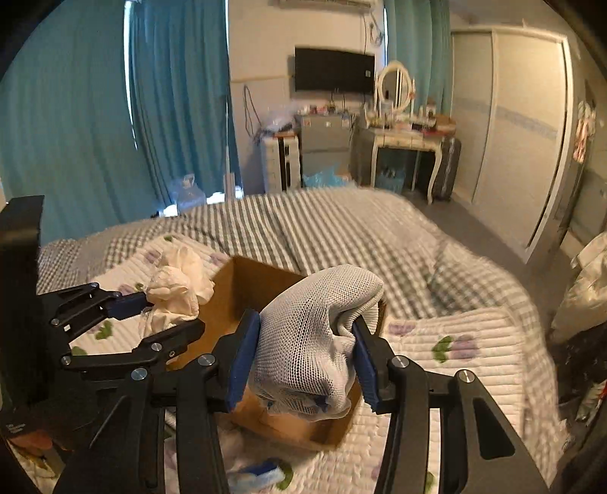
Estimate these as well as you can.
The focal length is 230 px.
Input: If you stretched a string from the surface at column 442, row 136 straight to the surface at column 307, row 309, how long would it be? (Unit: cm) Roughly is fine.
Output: I'd say 230 cm.
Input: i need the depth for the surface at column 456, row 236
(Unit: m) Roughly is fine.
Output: It's about 1.63 m away.
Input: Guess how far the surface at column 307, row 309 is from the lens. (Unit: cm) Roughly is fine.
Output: Approximately 10 cm.
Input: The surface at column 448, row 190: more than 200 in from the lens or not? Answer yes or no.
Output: no
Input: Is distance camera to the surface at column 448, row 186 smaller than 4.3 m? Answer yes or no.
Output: yes
